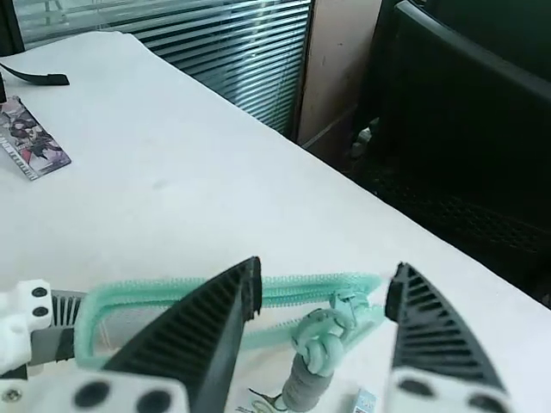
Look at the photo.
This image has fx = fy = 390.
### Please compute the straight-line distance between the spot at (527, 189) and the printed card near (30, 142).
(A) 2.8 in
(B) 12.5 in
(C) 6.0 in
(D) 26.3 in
D

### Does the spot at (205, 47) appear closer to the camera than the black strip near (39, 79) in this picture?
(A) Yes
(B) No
B

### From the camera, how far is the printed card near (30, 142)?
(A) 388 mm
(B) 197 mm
A

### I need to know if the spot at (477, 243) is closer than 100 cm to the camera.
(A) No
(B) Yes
B

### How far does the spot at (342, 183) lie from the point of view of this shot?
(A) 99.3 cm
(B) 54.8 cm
B

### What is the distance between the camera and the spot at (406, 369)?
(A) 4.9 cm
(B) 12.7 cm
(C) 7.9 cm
C

